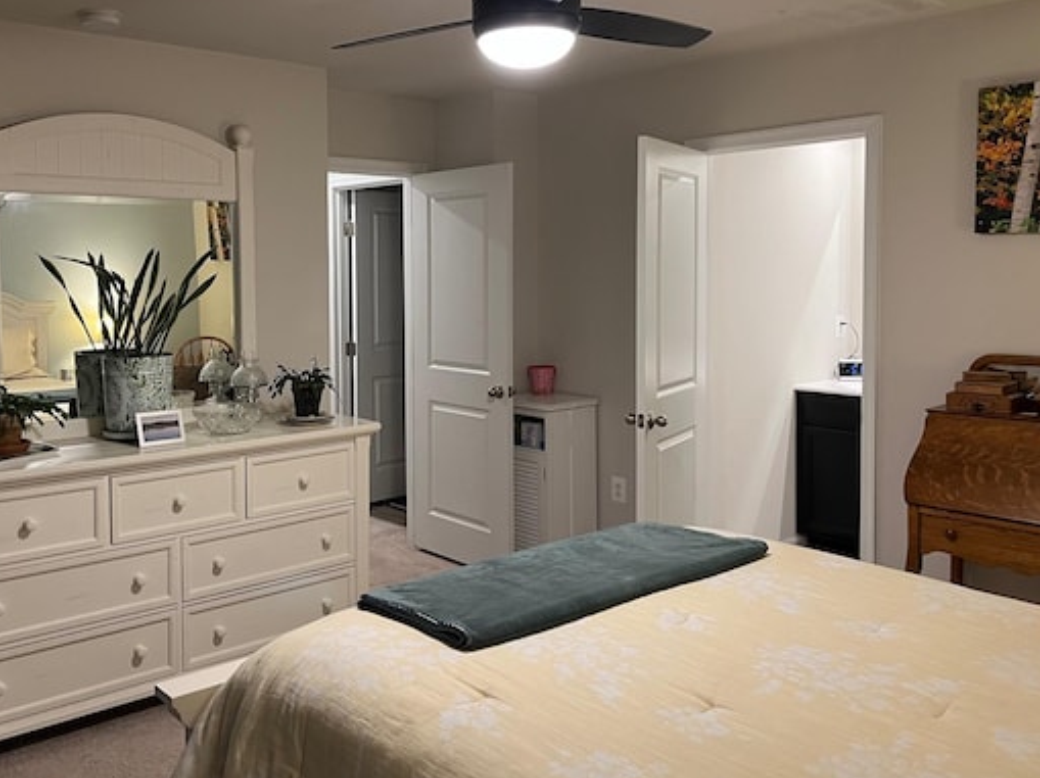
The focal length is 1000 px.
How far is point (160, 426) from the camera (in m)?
3.406
